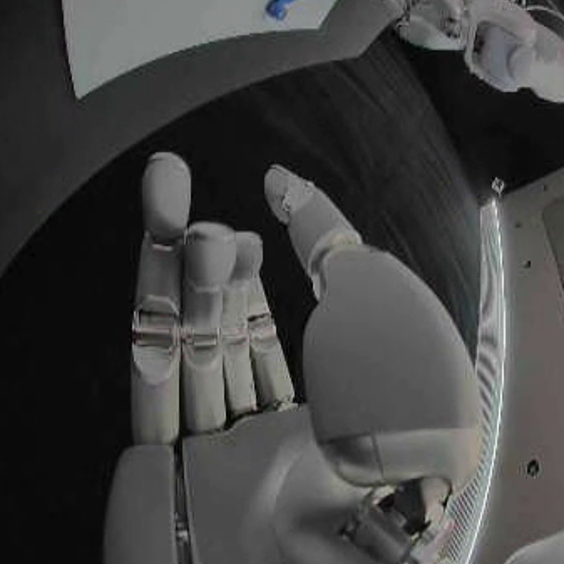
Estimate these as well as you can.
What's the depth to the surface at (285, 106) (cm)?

The depth is 86.3 cm.

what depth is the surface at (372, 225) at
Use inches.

About 39.9 in.

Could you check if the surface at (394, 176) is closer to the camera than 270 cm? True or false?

True

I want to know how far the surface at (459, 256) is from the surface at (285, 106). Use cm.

The distance is about 180.3 cm.

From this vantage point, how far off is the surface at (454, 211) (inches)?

Somewhere near 69.3 in.

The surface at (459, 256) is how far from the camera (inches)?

Close to 64.1 in.

